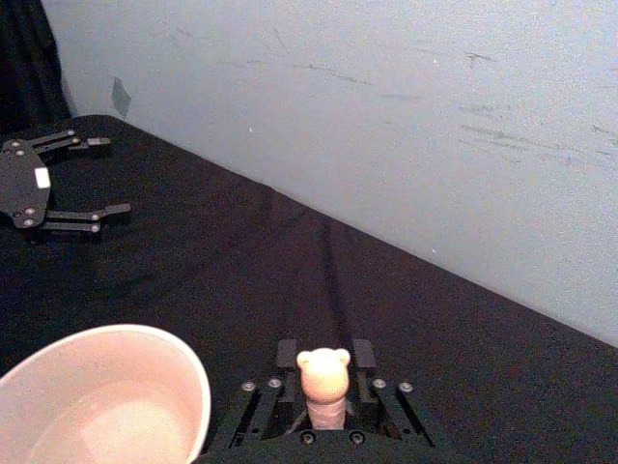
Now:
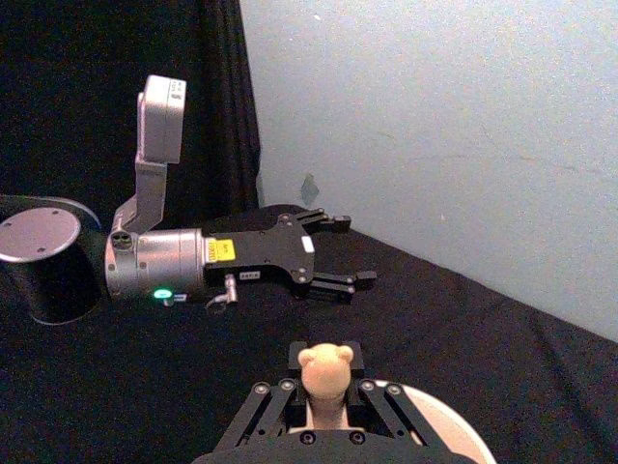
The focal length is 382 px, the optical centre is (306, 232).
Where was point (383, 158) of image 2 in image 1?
[188, 60]
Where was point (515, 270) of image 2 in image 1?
[314, 181]
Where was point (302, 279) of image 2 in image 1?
[29, 223]
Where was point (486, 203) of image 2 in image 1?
[285, 114]
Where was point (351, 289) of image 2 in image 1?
[96, 227]
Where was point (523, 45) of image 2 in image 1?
out of view
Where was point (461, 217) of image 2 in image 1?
[266, 128]
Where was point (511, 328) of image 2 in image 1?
[303, 238]
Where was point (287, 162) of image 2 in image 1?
[90, 63]
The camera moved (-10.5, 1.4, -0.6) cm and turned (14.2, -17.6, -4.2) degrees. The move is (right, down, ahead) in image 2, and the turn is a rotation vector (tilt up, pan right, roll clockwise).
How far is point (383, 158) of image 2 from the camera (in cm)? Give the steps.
In image 1: (188, 60)
Lens distortion: small
With the camera's turn undone = (188, 60) rotated by (-14.2, 17.6, 4.2) degrees = (321, 166)
Shift in x = 321 - 383 = -62 px
Pixels from centre = 321 - 306 = 15 px
Depth = (focal length * move right - pixels from centre * move ahead) / shift = (382 * (-10.5) - 15 * (-0.6)) / (-62) = (-4011 - (-9)) / (-62) = -4002 / (-62) = 64.5 cm
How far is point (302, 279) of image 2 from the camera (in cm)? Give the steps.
In image 1: (29, 223)
Lens distortion: small
With the camera's turn undone = (29, 223) rotated by (-14.2, 17.6, 4.2) degrees = (174, 300)
Shift in x = 174 - 302 = -128 px
Pixels from centre = 174 - 306 = -132 px
Depth = (focal length * move right - pixels from centre * move ahead) / shift = (382 * (-10.5) - (-132) * (-0.6)) / (-128) = (-4011 - 79.2) / (-128) = -4090.2 / (-128) = 32.0 cm
